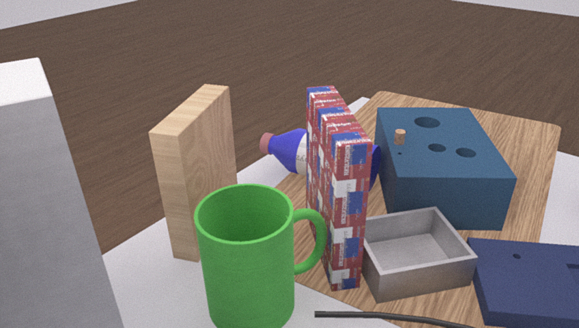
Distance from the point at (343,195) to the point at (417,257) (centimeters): 15 centimetres
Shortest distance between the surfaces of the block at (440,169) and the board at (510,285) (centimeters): 3 centimetres
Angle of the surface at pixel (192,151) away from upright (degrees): 0°
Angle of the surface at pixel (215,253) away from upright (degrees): 0°
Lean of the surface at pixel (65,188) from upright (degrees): 0°
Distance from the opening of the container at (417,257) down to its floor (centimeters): 3 centimetres
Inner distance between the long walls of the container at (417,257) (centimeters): 7 centimetres
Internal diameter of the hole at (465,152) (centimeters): 2 centimetres
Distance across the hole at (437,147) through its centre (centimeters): 2 centimetres
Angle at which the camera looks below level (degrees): 32°
